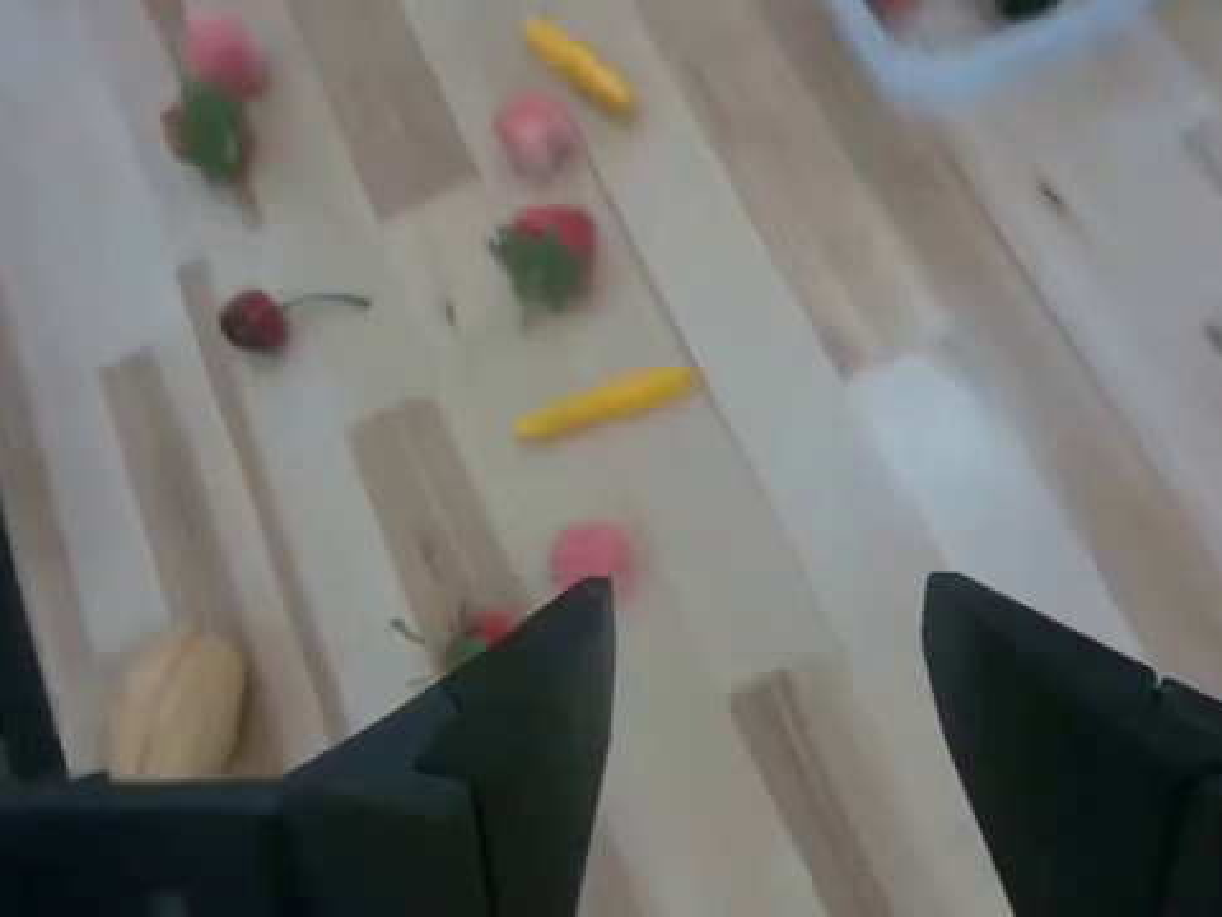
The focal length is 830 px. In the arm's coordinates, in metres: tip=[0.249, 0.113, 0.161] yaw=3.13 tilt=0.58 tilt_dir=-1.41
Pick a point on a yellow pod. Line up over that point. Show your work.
Yellow pod: at (635, 393)
Going straight down, the gripper lands at: (783, 625)
Gap right in the image ≈ -0.051 m
Gap up in the image ≈ 0.081 m
Image right, in the arm's axes = (cos(yaw), sin(yaw)) = (cos(3.13), sin(3.13)) = (-1.000, 0.012)
Image up, in the arm's axes = (-sin(yaw), cos(yaw)) = (-0.012, -1.000)
Move = gap right × image right + gap up × image up = -0.051 × (-1.000, 0.012) + 0.081 × (-0.012, -1.000) = (0.050, -0.082) m
Goal = tip + move = (0.249, 0.113) + (0.050, -0.082) = (0.299, 0.031) m
Length of the move = √(0.050² + (-0.082)²) = 0.096 m
Lined up before moving (within 0.02 m)? 0.096 ≥ 0.02, so no
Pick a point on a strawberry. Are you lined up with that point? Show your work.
Strawberry: at (546, 243)
Going straight down, the gripper lands at: (783, 625)
Gap right in the image ≈ -0.081 m
Gap up in the image ≈ 0.132 m
Image right, in the arm's axes = (cos(yaw), sin(yaw)) = (cos(3.13), sin(3.13)) = (-1.000, 0.012)
Image up, in the arm's axes = (-sin(yaw), cos(yaw)) = (-0.012, -1.000)
Move = gap right × image right + gap up × image up = -0.081 × (-1.000, 0.012) + 0.132 × (-0.012, -1.000) = (0.079, -0.133) m
Goal = tip + move = (0.249, 0.113) + (0.079, -0.133) = (0.328, -0.020) m
Length of the move = √(0.079² + (-0.133)²) = 0.155 m
Lined up (within 0.02 m)? 0.155 ≥ 0.02, so no
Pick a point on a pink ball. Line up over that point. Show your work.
Pink ball: at (227, 64)
Going straight down, the gripper lands at: (783, 625)
Gap right in the image ≈ -0.224 m
Gap up in the image ≈ 0.226 m
Image right, in the arm's axes = (cos(yaw), sin(yaw)) = (cos(3.13), sin(3.13)) = (-1.000, 0.012)
Image up, in the arm's axes = (-sin(yaw), cos(yaw)) = (-0.012, -1.000)
Move = gap right × image right + gap up × image up = -0.224 × (-1.000, 0.012) + 0.226 × (-0.012, -1.000) = (0.221, -0.229) m
Goal = tip + move = (0.249, 0.113) + (0.221, -0.229) = (0.470, -0.116) m
Length of the move = √(0.221² + (-0.229)²) = 0.318 m
Lined up before moving (within 0.02 m)? 0.318 ≥ 0.02, so no
